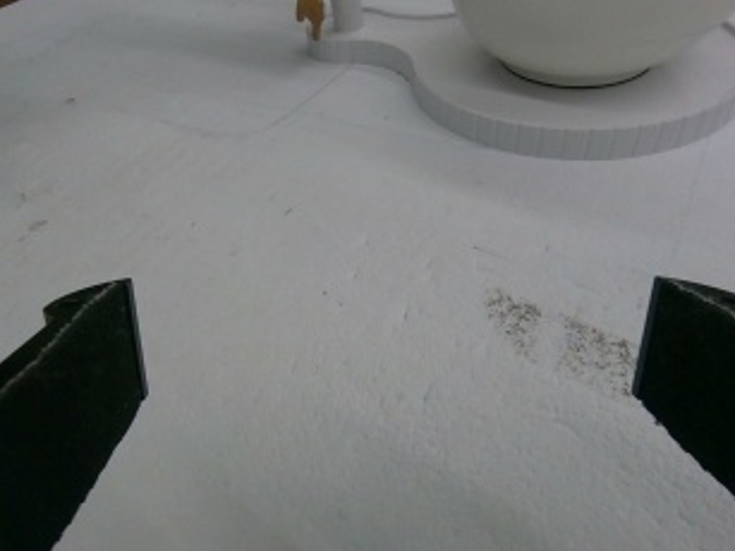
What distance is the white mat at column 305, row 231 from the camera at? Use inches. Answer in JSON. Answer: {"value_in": 8.7}
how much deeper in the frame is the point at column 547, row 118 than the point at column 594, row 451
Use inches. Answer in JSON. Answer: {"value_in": 3.8}
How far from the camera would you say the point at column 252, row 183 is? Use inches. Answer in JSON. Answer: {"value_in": 9.8}
